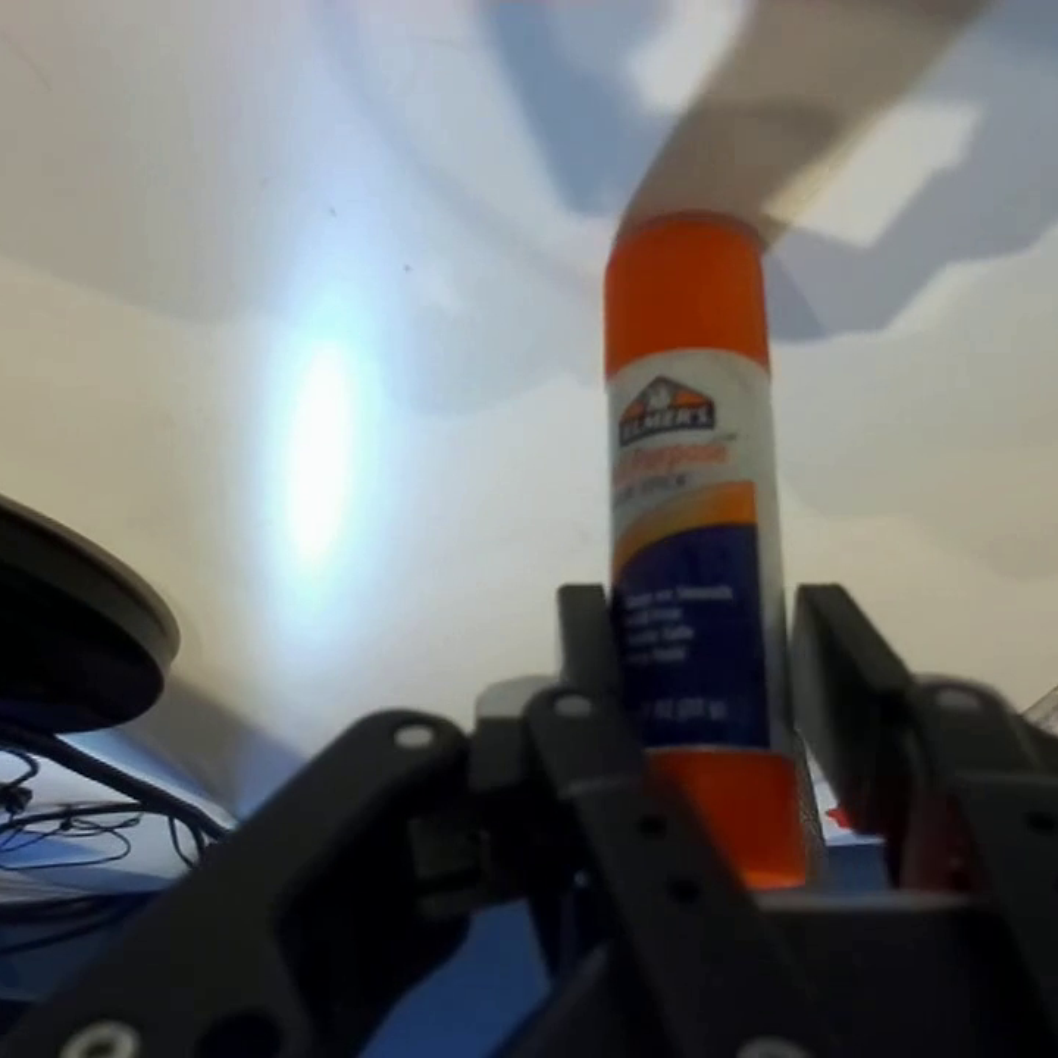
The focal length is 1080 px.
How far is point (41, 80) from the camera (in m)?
0.157
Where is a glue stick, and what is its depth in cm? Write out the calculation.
Position in the image: (698, 604)
Endpoints: (612, 560), (779, 547)
Span in the image = √((779 - 612)² + (560 - 547)²) = 168 px
True span ≈ 2.5 cm
Distance from the camera = focal length · true span / span in the image = 1080 · 2.5 / 168 = 16.1 cm
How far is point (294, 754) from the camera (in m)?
0.442
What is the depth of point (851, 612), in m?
0.153
